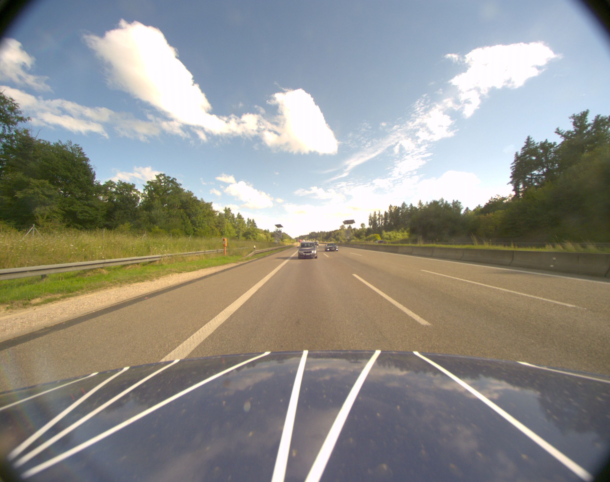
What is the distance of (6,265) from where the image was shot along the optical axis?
813cm

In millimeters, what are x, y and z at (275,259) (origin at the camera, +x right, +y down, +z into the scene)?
(-3100, 1580, 21846)

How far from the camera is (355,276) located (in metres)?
9.95

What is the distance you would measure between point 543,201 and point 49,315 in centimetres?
4978

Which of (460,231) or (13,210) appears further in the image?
(460,231)

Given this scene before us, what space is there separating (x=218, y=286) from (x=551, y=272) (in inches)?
549

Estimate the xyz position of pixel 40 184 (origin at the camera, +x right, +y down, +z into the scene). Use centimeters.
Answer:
(-3238, -722, 2609)

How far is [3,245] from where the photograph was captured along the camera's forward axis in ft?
30.7

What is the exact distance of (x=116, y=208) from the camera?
4519 cm

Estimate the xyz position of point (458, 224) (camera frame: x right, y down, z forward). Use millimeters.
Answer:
(35343, -4411, 49858)

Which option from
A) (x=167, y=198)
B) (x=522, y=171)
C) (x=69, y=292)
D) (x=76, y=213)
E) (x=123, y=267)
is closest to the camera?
(x=69, y=292)

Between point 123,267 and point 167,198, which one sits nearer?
point 123,267

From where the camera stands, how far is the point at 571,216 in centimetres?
2959

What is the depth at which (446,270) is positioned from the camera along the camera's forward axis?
35.1ft

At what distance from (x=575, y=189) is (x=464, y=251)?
97.1 ft

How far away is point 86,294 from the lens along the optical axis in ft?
23.0

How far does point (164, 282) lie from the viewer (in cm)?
953

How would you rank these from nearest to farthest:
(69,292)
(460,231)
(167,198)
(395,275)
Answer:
(69,292)
(395,275)
(460,231)
(167,198)

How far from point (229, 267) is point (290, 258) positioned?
8.06 m

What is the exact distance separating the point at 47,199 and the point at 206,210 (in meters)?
52.6

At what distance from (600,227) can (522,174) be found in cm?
6553

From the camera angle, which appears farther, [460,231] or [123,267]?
[460,231]

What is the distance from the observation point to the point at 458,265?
12601 millimetres
